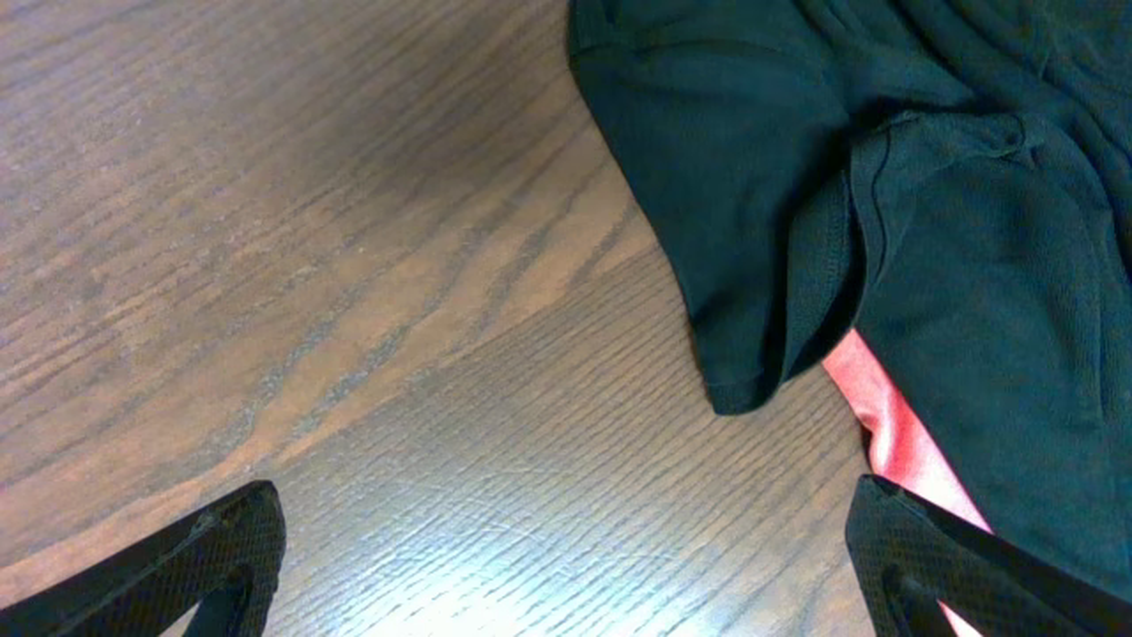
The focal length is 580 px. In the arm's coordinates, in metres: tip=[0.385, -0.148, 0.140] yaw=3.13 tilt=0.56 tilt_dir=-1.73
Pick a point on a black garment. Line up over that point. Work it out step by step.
Black garment: at (871, 147)
Spot straight below the gripper: (530, 441)
Offset right in the image ≈ 0.138 m
Offset up in the image ≈ 0.122 m
Image right, in the arm's axes = (cos(yaw), sin(yaw)) = (cos(3.13), sin(3.13)) = (-1.000, 0.012)
Image up, in the arm's axes = (-sin(yaw), cos(yaw)) = (-0.012, -1.000)
Move = offset right × image right + offset up × image up = 0.138 × (-1.000, 0.012) + 0.122 × (-0.012, -1.000) = (-0.139, -0.120) m
Target = tip + move = (0.385, -0.148) + (-0.139, -0.120) = (0.246, -0.268) m
Length of the move = √((-0.139)² + (-0.120)²) = 0.184 m
Lined up before moving (within 0.02 m)? 0.184 ≥ 0.02, so no
